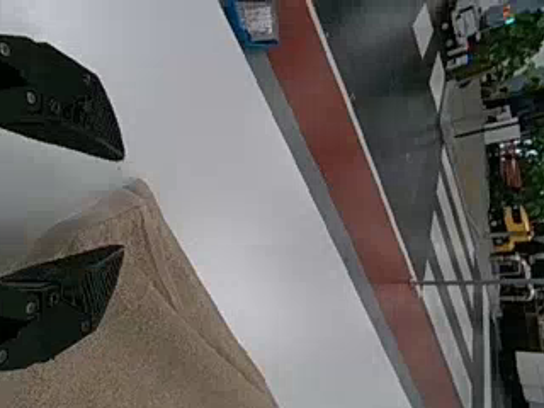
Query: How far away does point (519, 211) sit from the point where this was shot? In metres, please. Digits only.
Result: 8.93
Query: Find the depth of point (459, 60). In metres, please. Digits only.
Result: 8.13
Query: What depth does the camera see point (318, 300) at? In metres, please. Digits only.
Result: 0.47
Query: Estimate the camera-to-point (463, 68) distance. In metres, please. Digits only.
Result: 7.78
